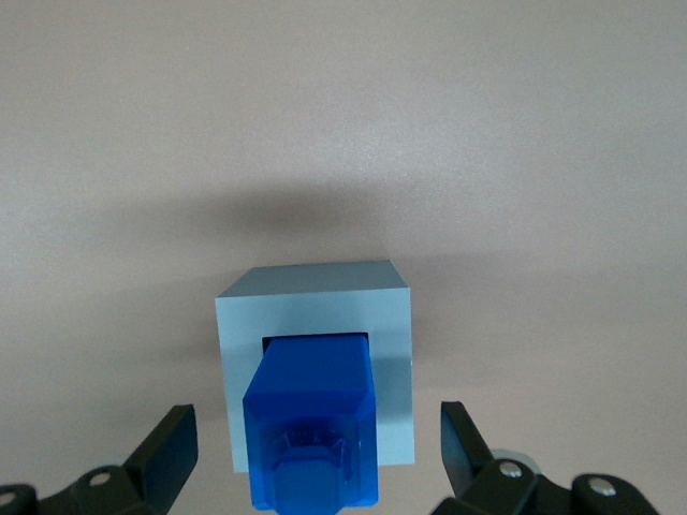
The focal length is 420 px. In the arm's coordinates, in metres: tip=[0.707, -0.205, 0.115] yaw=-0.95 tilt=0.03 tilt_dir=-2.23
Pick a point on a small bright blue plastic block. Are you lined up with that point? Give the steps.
Small bright blue plastic block: at (308, 401)
Where the gripper would land: (322, 400)
Gap right in the image ≈ -0.004 m
Gap up in the image ≈ 0.004 m
Image right, in the arm's axes = (cos(yaw), sin(yaw)) = (cos(-0.95), sin(-0.95)) = (0.582, -0.813)
Image up, in the arm's axes = (-sin(yaw), cos(yaw)) = (0.813, 0.582)
Move = gap right * image right + gap up * image up = -0.004 * (0.582, -0.813) + 0.004 * (0.813, 0.582) = (0.001, 0.006) m
Goal = tip + move = (0.707, -0.205) + (0.001, 0.006) = (0.708, -0.199) m
Length of the move = sqrt(0.001^2 + 0.006^2) = 0.006 m
Lined up (within 0.02 m)? 0.006 < 0.02, so yes
